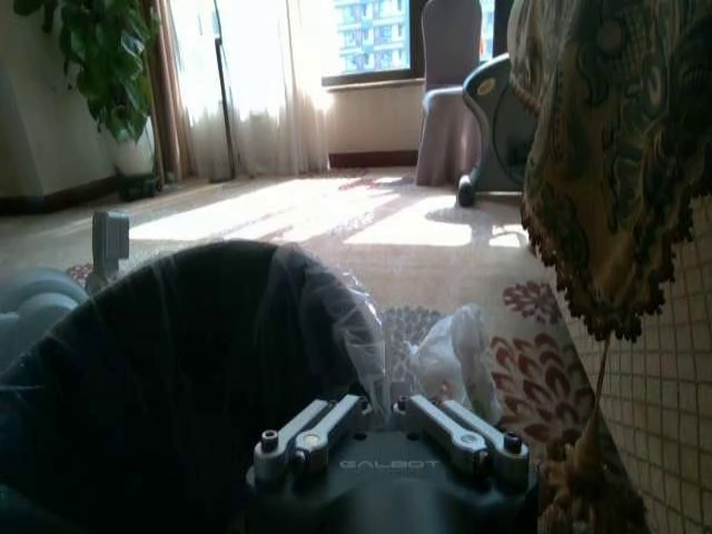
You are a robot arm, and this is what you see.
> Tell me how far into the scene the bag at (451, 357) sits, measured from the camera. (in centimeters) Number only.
70.9
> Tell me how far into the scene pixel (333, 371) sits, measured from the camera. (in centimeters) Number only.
22.3
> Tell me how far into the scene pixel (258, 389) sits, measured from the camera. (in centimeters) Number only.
25.1
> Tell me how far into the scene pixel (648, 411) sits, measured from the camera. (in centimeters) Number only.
46.6
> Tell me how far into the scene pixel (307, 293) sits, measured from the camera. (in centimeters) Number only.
23.5
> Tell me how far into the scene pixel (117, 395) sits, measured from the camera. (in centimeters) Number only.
22.8
